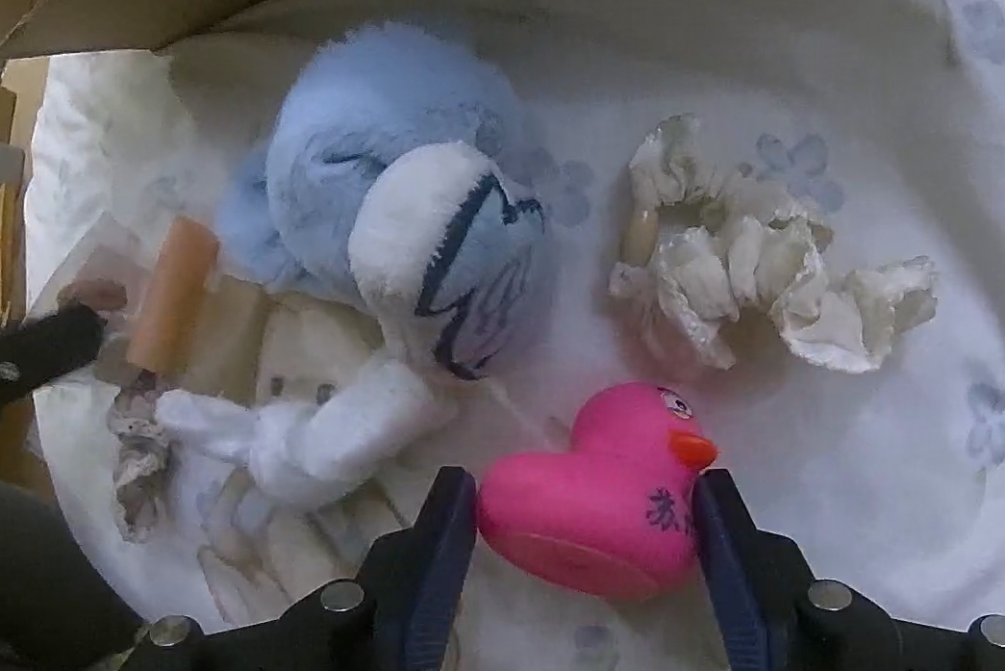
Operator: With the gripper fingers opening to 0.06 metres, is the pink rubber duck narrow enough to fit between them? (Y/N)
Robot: Y.
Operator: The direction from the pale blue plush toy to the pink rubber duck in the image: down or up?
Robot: Down.
